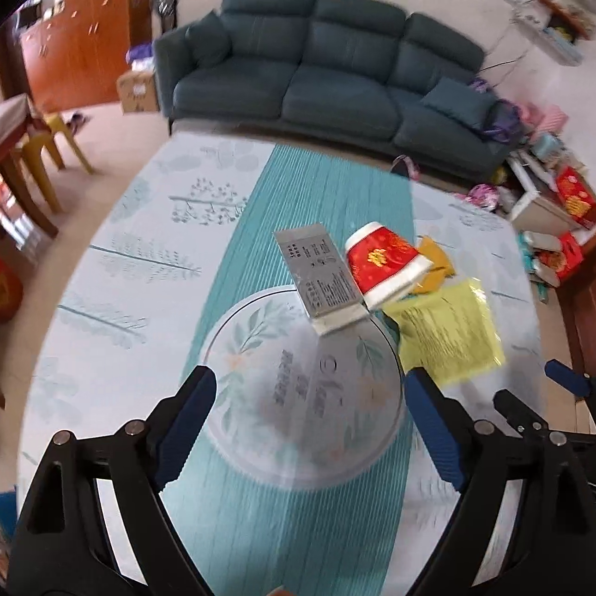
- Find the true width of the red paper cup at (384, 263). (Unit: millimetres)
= 89
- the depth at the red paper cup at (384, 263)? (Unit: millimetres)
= 291
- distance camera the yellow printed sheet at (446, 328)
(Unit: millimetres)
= 301
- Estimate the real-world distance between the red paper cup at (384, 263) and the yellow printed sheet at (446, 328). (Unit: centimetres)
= 10.7
